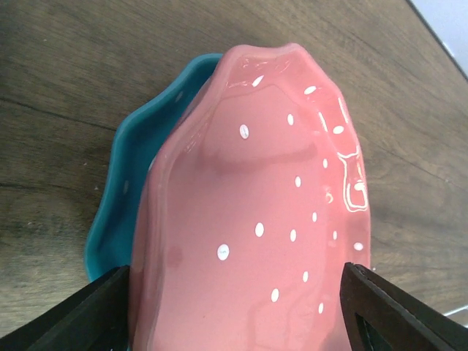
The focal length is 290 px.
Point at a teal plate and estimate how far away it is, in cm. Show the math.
Pixel: (142, 133)
Endpoints: (88, 276), (174, 79)
Size in pixels = sqrt((174 - 88)^2 + (276 - 79)^2) = 215 px
Real size: about 10.5 cm
Depth = focal length * real size / size in pixels = 290 * 10.5 / 215 = 14.2 cm
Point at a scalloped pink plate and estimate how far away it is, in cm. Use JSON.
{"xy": [254, 215], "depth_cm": 15.9}
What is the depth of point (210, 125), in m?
0.138
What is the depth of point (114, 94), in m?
0.135
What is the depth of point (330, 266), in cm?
21.2
